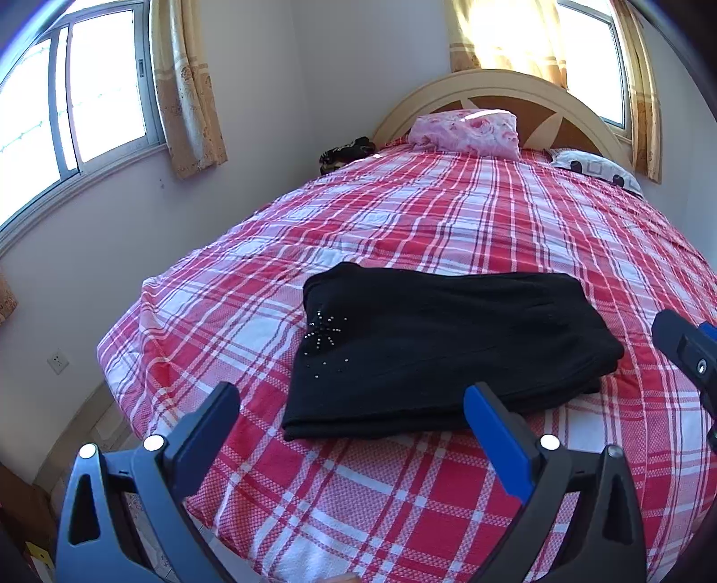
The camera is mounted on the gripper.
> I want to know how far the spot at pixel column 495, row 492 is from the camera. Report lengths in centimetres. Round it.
about 14 centimetres
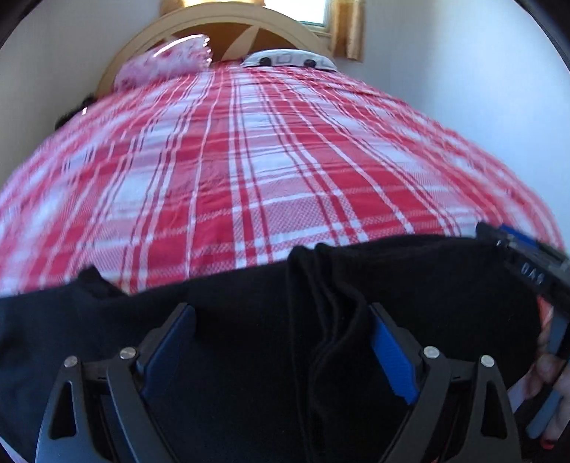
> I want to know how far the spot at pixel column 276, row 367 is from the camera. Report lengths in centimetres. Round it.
about 9 centimetres
